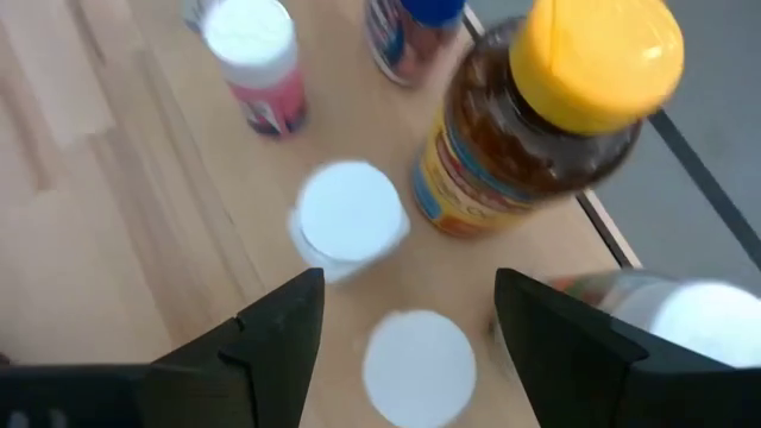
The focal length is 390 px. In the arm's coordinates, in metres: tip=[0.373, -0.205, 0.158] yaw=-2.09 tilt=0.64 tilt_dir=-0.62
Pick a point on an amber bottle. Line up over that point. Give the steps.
Amber bottle: pixel (535, 132)
Spot straight below the gripper: (382, 304)
Error right in the picture ≈ 0.042 m
Error up in the picture ≈ 0.049 m
Picture right, in the arm's axes = (cos(yaw), sin(yaw)) = (cos(-2.09), sin(-2.09)) = (-0.496, -0.868)
Picture up, in the arm's axes = (-sin(yaw), cos(yaw)) = (0.868, -0.496)
Move = error right · picture right + error up · picture up = 0.042 · (-0.496, -0.868) + 0.049 · (0.868, -0.496) = (0.022, -0.061) m
Target = tip + move = (0.373, -0.205) + (0.022, -0.061) = (0.395, -0.266) m
Length of the move = √(0.022² + (-0.061)²) = 0.065 m
Lined up to begin with (within 0.02 m)? 0.065 ≥ 0.02, so no
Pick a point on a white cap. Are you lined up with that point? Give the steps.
White cap: pixel (419, 358)
Spot straight below the gripper: (382, 304)
Error right in the picture ≈ 0.009 m
Error up in the picture ≈ -0.025 m
Picture right, in the arm's axes = (cos(yaw), sin(yaw)) = (cos(-2.09), sin(-2.09)) = (-0.496, -0.868)
Picture up, in the arm's axes = (-sin(yaw), cos(yaw)) = (0.868, -0.496)
Move = error right · picture right + error up · picture up = 0.009 · (-0.496, -0.868) + (-0.025) · (0.868, -0.496) = (-0.026, 0.005) m
Target = tip + move = (0.373, -0.205) + (-0.026, 0.005) = (0.347, -0.200) m
Length of the move = √((-0.026)² + 0.005²) = 0.026 m
Lined up (within 0.02 m)? 0.026 ≥ 0.02, so no
